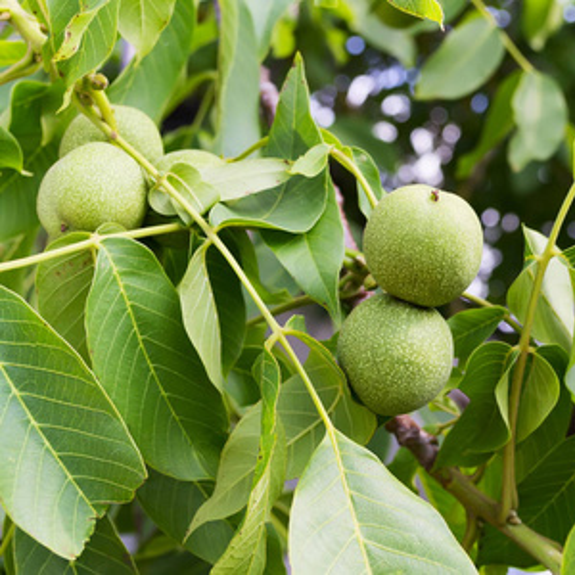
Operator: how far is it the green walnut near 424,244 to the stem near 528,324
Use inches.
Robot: Around 1.9 in
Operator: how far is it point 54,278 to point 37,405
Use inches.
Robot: Around 2.7 in
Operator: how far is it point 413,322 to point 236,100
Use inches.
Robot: Around 8.4 in
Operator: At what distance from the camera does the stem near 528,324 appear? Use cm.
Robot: Around 47.5 cm
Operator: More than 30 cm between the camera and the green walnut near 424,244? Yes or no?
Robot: Yes
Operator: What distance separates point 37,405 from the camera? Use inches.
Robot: Around 16.6 in
